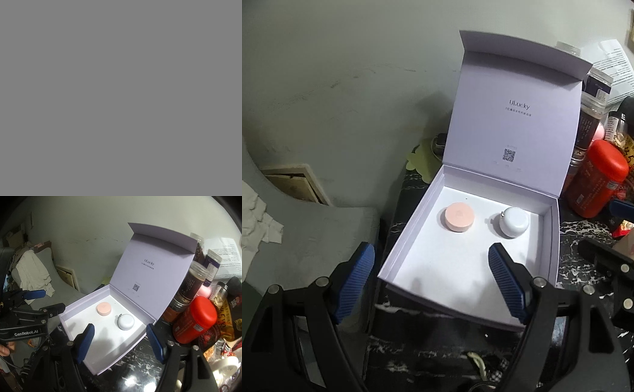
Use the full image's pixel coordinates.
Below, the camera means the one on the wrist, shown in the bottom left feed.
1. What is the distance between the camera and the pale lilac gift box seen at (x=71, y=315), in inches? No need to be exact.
The camera is 12 inches from the pale lilac gift box seen at (x=71, y=315).
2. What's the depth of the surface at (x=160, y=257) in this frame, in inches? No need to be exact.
9 inches or so.
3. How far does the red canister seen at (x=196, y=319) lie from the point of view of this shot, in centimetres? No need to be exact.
Around 18 centimetres.
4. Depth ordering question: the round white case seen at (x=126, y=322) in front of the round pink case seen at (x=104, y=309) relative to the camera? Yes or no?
yes
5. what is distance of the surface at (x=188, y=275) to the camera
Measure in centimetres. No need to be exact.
Estimated at 20 centimetres.
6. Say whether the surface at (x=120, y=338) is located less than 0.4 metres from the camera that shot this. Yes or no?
yes
